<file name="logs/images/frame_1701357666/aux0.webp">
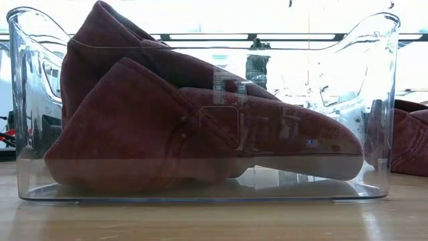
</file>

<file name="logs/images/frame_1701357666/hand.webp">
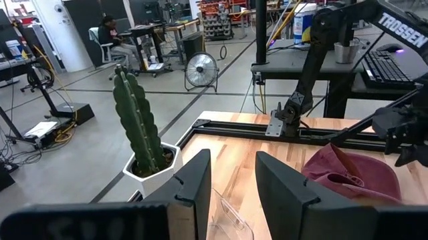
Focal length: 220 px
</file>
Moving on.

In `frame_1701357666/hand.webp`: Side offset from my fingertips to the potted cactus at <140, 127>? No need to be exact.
left: 17cm
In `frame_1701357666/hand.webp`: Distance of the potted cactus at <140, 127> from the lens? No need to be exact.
approx. 46cm
